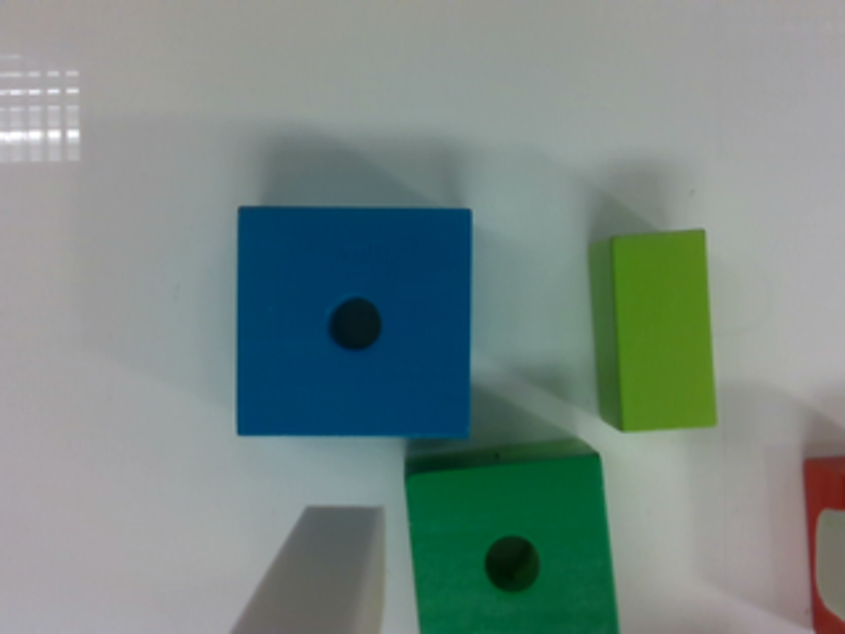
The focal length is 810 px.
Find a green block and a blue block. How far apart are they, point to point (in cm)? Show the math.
Green block: at (650, 276), depth: about 24.4 cm
Blue block: at (310, 260), depth: about 24.1 cm
Offset in the image plane: about 10.2 cm
Depth offset = 24.4 - 24.1 = 0.3 cm
Total distance = sqrt(offset in the image plane^2 + depth offset^2) = sqrt(10.2^2 + 0.3^2) = 10.2 cm
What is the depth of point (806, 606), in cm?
27.5
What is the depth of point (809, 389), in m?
0.273
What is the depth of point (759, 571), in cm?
27.4
